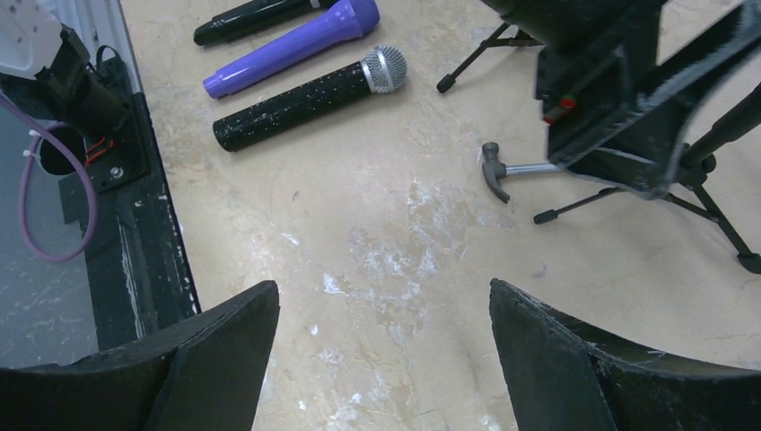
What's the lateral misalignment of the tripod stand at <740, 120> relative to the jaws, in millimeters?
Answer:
236 right
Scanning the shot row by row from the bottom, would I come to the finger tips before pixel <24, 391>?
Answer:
no
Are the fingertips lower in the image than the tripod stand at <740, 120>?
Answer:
yes
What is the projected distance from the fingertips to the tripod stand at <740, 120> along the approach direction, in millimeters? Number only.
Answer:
140
